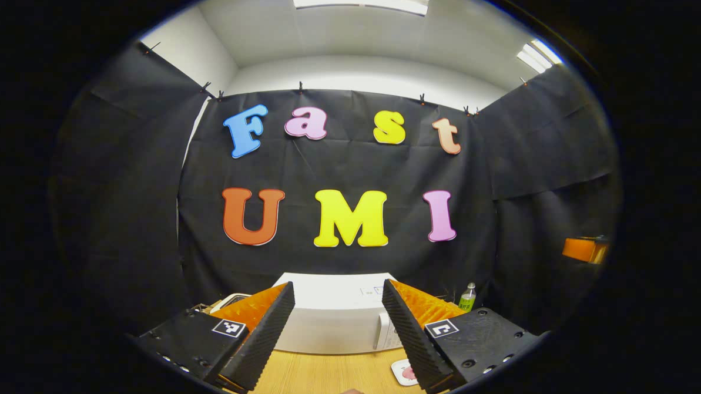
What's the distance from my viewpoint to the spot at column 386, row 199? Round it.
0.86 m

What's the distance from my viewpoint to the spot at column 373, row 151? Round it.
0.91 m

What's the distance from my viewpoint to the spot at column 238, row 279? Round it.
0.67 m

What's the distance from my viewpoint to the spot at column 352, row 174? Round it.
0.87 m

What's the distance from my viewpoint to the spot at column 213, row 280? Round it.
0.65 m

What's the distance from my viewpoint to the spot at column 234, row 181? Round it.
0.76 m

